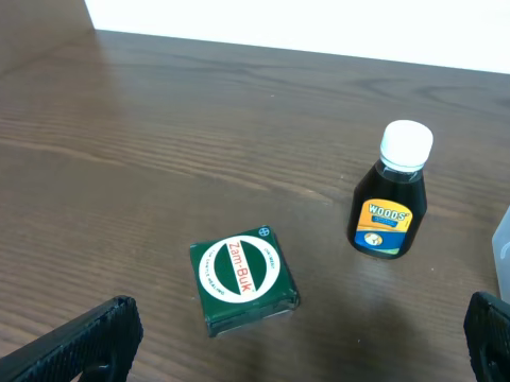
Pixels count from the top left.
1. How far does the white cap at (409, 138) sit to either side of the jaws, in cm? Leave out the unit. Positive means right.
7.2
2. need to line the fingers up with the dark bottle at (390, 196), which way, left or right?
right
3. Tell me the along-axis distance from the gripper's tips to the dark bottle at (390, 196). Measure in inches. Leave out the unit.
5.6
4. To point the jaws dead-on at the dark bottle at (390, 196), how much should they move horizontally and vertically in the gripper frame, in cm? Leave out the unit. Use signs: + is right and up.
[6.7, -3.5]
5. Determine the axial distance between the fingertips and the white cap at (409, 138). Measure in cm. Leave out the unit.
13.8
